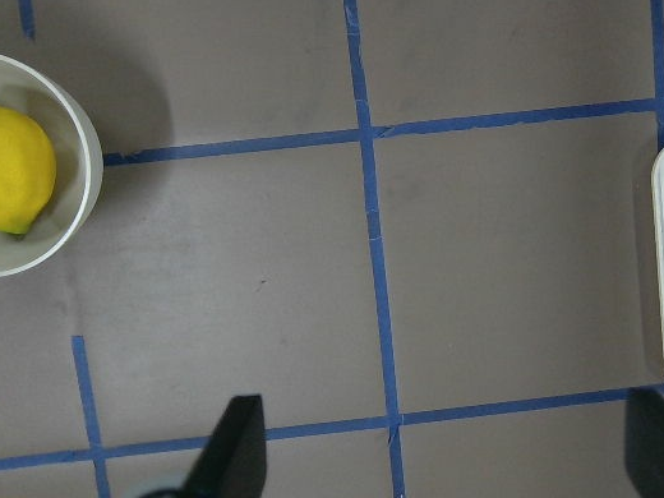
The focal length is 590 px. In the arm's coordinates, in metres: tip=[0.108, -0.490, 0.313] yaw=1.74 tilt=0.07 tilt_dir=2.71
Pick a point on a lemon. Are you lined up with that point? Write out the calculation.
Lemon: at (21, 165)
Spot straight below the gripper: (397, 242)
Offset right in the picture ≈ -0.261 m
Offset up in the picture ≈ 0.069 m
Picture right, in the arm's axes = (cos(yaw), sin(yaw)) = (cos(1.74), sin(1.74)) = (-0.168, 0.986)
Picture up, in the arm's axes = (-sin(yaw), cos(yaw)) = (-0.986, -0.168)
Move = offset right × picture right + offset up × picture up = -0.261 × (-0.168, 0.986) + 0.069 × (-0.986, -0.168) = (-0.024, -0.269) m
Goal = tip + move = (0.108, -0.490) + (-0.024, -0.269) = (0.084, -0.759) m
Distance to move = √((-0.024)² + (-0.269)²) = 0.270 m
Lined up (within 0.02 m)? 0.270 ≥ 0.02, so no
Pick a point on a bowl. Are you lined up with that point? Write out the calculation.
Bowl: at (15, 86)
Spot straight below the gripper: (397, 242)
Offset right in the picture ≈ -0.288 m
Offset up in the picture ≈ 0.129 m
Picture right, in the arm's axes = (cos(yaw), sin(yaw)) = (cos(1.74), sin(1.74)) = (-0.168, 0.986)
Picture up, in the arm's axes = (-sin(yaw), cos(yaw)) = (-0.986, -0.168)
Move = offset right × picture right + offset up × picture up = -0.288 × (-0.168, 0.986) + 0.129 × (-0.986, -0.168) = (-0.079, -0.306) m
Goal = tip + move = (0.108, -0.490) + (-0.079, -0.306) = (0.029, -0.796) m
Distance to move = √((-0.079)² + (-0.306)²) = 0.316 m
Lined up (within 0.02 m)? 0.316 ≥ 0.02, so no
